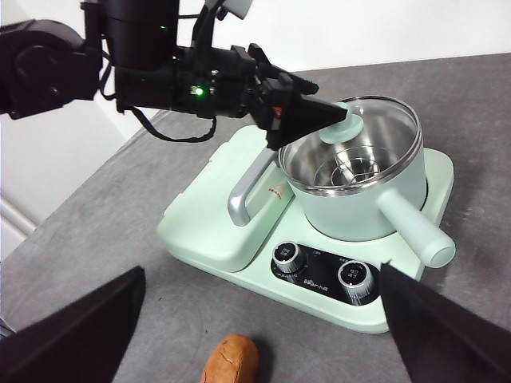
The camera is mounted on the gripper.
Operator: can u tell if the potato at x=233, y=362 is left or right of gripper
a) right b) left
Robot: b)
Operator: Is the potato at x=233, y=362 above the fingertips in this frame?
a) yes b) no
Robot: b)
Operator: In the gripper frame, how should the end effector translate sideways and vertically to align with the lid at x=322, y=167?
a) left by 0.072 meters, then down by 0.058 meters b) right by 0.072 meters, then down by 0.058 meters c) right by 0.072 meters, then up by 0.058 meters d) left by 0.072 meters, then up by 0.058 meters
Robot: b)
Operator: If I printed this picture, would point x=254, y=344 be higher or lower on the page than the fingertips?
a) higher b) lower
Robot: b)
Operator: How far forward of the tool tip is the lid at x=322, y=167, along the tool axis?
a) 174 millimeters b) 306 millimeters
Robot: b)
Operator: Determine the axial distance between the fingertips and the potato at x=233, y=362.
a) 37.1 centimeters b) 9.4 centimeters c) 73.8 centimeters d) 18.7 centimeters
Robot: d)
